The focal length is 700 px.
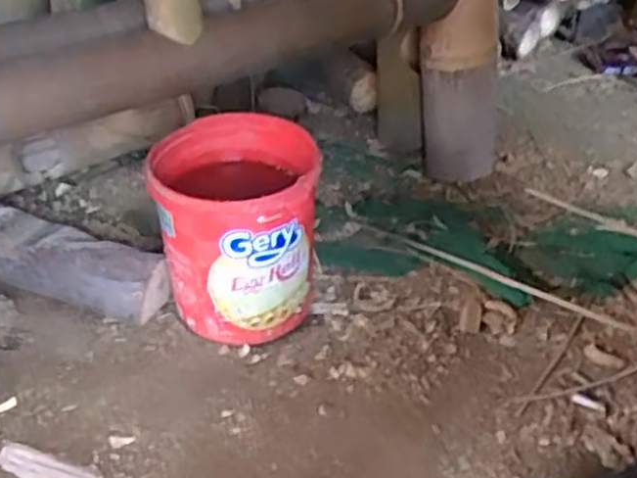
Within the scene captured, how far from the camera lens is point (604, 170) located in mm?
883

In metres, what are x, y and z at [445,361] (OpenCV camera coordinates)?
(0.110, 0.107, 0.615)

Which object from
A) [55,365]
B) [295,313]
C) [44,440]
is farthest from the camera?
[295,313]

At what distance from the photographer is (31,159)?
77.5 centimetres

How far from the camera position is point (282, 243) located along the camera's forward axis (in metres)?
0.560

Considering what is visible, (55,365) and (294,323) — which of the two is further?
(294,323)

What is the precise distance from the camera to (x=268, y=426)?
55.1cm

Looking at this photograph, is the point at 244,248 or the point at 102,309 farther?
the point at 102,309

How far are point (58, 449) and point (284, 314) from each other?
21.4 centimetres

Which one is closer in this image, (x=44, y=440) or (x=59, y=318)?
(x=44, y=440)

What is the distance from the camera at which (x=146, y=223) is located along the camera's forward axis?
29.37 inches

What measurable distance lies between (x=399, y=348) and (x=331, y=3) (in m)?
0.331

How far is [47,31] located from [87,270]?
0.206 metres

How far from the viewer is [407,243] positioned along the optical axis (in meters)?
0.724

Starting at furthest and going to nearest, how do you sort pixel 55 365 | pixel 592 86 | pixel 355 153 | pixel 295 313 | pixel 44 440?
pixel 592 86, pixel 355 153, pixel 295 313, pixel 55 365, pixel 44 440

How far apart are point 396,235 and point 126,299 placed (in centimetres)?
28.6

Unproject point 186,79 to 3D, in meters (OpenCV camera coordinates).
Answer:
(-0.112, -0.135, 0.587)

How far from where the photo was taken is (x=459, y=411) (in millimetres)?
568

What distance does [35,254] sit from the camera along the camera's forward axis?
0.623 m

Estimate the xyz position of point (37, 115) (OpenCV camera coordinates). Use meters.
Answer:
(-0.216, -0.095, 0.524)

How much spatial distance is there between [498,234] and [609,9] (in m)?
0.736

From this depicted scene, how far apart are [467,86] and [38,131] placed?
1.506ft

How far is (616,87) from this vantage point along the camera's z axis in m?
1.103
